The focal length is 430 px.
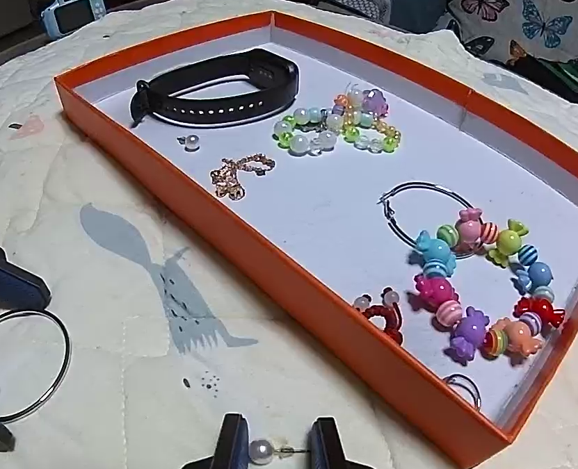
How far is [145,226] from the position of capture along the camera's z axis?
0.180 meters

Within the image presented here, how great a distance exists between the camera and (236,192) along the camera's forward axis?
7.69 inches

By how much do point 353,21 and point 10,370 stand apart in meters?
0.454

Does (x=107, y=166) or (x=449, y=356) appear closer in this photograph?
(x=449, y=356)

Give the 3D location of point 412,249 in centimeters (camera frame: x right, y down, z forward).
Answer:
(5.2, 0.5, 17.6)

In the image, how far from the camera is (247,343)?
0.460ft

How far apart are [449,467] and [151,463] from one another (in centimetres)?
9.1

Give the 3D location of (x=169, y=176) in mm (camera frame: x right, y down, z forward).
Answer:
(-47, -24, 166)

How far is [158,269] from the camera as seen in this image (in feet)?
0.535

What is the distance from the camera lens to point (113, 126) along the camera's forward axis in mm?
186

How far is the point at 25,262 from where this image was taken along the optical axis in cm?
16.1

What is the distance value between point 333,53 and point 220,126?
0.129 m

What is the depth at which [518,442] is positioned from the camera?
0.115 metres

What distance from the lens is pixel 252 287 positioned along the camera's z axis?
0.518ft

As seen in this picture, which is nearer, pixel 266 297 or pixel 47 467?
pixel 47 467

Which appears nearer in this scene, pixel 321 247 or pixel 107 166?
pixel 321 247

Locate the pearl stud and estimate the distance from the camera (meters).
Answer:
(261, 451), 0.111 meters

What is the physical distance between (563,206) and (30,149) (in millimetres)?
319
